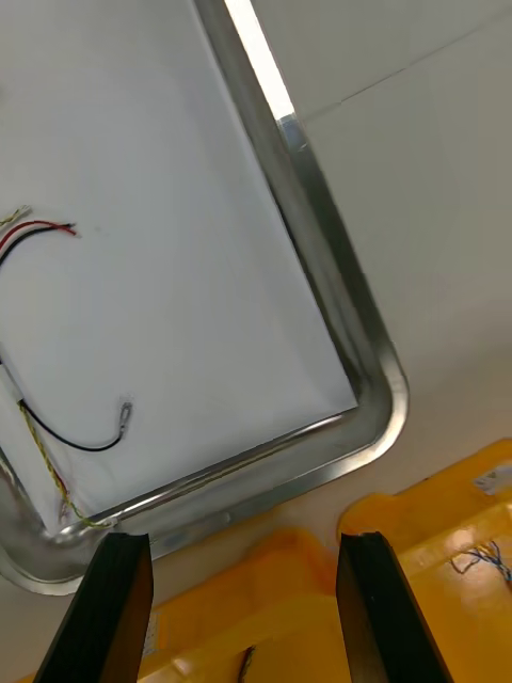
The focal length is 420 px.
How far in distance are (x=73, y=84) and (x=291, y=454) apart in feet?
0.786

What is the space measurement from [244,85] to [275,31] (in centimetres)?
4.0

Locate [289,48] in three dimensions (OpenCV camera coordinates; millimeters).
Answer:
(23, -159, 226)

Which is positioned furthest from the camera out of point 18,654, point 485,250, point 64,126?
point 18,654

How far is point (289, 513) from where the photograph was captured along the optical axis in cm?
27.4

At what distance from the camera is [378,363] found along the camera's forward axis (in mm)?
230

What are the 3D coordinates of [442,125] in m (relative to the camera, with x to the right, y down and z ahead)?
(0.111, -0.122, 0.237)

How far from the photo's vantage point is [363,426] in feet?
0.804

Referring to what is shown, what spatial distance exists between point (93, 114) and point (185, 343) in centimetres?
13.4

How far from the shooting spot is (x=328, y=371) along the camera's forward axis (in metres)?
0.257

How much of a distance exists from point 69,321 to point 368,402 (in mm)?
182

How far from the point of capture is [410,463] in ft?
0.894

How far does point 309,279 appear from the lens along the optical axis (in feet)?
0.808

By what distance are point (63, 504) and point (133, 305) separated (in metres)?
0.135

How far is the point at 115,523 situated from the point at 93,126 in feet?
0.768

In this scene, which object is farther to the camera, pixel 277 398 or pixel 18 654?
pixel 18 654

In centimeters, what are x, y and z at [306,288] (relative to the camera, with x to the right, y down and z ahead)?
(3.5, -3.1, 24.8)

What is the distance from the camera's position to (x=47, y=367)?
0.249 meters

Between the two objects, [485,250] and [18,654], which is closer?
[485,250]

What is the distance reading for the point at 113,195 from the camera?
0.767 feet

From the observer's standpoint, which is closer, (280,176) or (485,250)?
(280,176)

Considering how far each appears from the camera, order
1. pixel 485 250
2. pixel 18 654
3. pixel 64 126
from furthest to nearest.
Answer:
pixel 18 654, pixel 485 250, pixel 64 126

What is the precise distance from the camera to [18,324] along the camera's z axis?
0.244m
